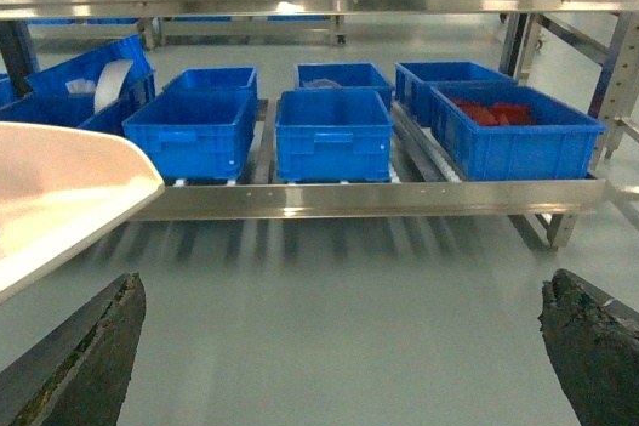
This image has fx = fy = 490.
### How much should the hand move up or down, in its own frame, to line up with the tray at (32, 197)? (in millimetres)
Down: 88 mm.

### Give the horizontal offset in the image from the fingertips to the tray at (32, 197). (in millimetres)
Left: 171 mm.

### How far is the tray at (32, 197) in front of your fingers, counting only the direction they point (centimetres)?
17.3 cm.

